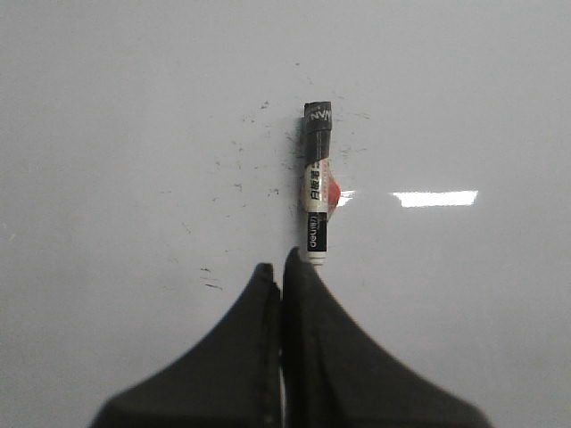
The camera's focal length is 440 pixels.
Check: the black-and-white marker at [316, 184] nearer than 58 centimeters to camera?
yes

How far away does the spot at [6, 182] sit from the point where this was shot, in centimetres? A rough figure will do. Digits only.
34

what is distance of the spot at [59, 37] to the camera
(Unit: centimetres) A rough figure will do. Digits only.
35

Please compute the straight-line distance between the black-and-white marker at [316, 184] and the spot at [451, 42]. (Unit: centimetres) A rough figure will do. Digits only.
16

